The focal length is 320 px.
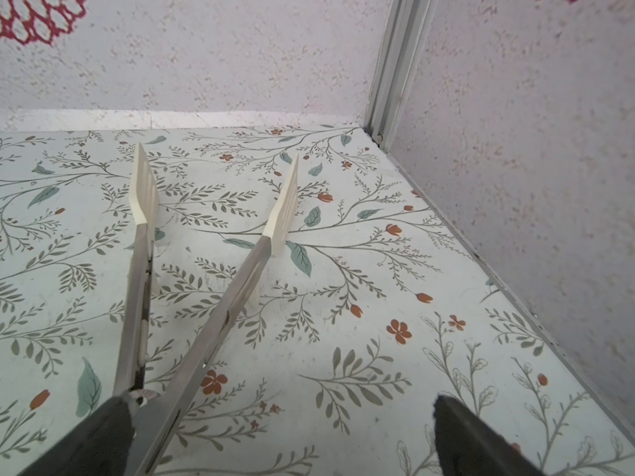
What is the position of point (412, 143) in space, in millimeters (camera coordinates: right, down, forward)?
(132, -127, 465)

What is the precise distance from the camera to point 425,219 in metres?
0.319

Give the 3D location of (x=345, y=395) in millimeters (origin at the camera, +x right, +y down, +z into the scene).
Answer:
(15, 86, 187)

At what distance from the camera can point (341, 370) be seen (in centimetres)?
19.8

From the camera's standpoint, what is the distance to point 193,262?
237mm

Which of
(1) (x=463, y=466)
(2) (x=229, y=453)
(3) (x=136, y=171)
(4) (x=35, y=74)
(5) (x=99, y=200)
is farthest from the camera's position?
(4) (x=35, y=74)

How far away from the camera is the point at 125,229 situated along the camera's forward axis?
9.92 inches

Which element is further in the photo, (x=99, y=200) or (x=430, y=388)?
(x=99, y=200)

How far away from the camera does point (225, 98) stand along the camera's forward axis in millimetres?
431

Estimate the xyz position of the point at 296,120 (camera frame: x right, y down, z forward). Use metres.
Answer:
(-0.034, -0.169, 0.477)

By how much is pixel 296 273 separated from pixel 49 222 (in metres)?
0.213

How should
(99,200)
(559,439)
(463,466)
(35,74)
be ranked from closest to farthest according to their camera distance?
(463,466) < (559,439) < (99,200) < (35,74)

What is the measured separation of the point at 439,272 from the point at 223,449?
0.200 meters

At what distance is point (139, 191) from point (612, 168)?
34.8cm

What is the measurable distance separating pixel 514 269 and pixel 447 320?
5.50 inches

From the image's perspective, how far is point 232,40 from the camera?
0.392 metres

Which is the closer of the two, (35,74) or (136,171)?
(136,171)

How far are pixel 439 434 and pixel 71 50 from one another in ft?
1.605

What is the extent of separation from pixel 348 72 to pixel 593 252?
350 millimetres

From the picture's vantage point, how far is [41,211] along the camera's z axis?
25.1 cm

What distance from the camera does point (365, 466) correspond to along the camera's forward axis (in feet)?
0.537

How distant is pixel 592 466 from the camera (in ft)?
0.605

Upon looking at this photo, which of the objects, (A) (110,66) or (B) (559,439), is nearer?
(B) (559,439)
